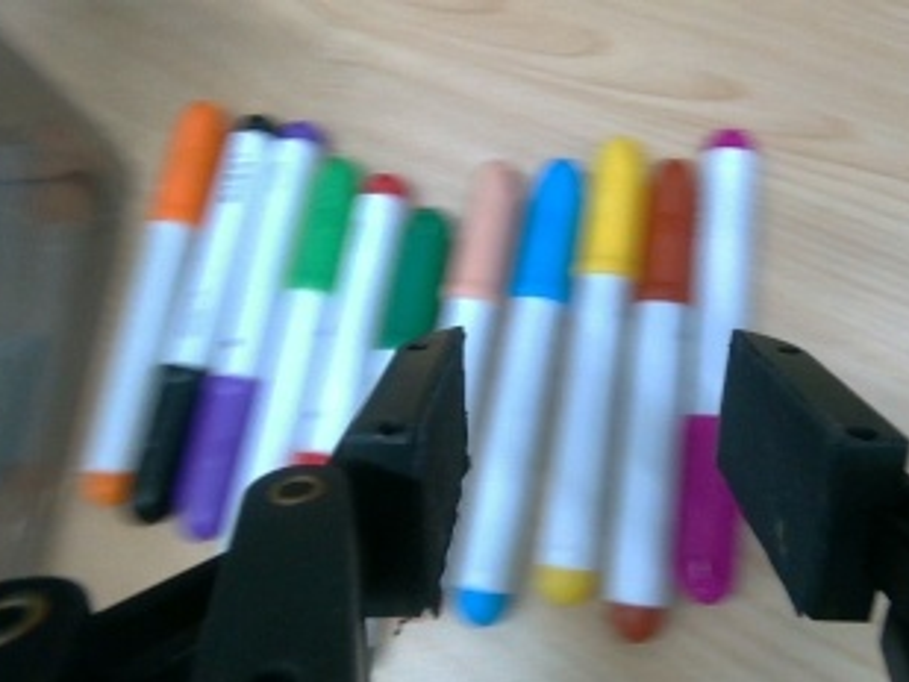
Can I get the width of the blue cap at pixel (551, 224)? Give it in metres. 0.015m
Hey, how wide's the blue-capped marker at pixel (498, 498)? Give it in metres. 0.015m
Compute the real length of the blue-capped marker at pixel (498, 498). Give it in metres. 0.135m
